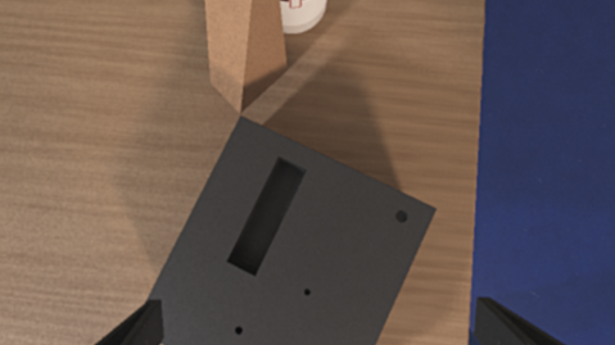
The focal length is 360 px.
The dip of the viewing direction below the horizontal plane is 85°.
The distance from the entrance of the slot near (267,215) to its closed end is 1.1 inches.
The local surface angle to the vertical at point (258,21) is 0°.
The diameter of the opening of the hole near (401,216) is 0.3 inches.
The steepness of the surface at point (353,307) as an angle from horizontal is 0°.
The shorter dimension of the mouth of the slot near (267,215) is 0.9 inches.
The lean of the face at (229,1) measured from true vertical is 16°.
